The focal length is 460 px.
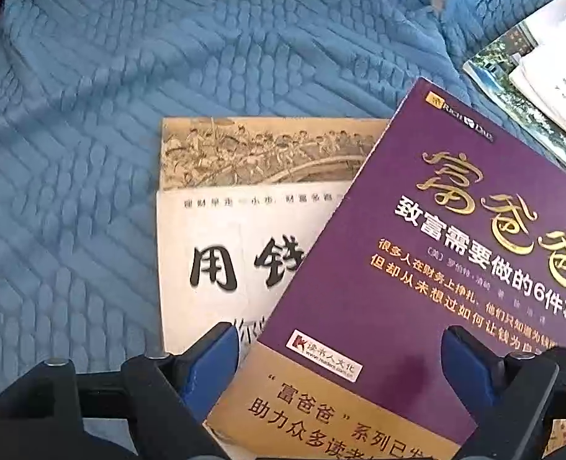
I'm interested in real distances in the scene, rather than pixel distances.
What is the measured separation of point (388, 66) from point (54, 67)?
21.4 centimetres

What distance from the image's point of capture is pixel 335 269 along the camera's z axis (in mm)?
164

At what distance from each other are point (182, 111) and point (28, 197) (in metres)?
0.097

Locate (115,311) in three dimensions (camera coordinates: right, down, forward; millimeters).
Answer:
(-75, 36, 199)

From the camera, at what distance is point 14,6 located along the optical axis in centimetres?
26.6

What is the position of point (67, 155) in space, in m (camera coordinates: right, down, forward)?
(-0.114, -0.038, 0.229)

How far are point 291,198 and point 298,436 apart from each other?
0.361ft

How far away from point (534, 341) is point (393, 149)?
0.097 metres

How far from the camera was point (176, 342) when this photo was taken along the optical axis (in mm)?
178

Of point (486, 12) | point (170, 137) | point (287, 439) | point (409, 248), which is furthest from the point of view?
point (486, 12)

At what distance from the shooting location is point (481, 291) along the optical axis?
165 millimetres

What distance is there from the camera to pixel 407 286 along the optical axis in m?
0.163

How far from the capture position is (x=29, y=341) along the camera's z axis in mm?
185

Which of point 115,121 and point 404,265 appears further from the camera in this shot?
point 115,121

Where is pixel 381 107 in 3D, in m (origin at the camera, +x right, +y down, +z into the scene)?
(0.059, -0.075, 0.277)

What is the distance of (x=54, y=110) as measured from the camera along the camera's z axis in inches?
9.30

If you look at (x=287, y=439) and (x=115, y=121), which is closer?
(x=287, y=439)

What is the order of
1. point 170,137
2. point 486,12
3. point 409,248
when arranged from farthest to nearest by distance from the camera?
1. point 486,12
2. point 170,137
3. point 409,248

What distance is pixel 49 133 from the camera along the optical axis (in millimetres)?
232

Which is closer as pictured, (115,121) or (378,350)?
(378,350)

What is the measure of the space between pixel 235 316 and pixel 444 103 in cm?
13.6

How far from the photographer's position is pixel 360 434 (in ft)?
0.451

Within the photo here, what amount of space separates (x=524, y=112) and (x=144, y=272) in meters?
0.281
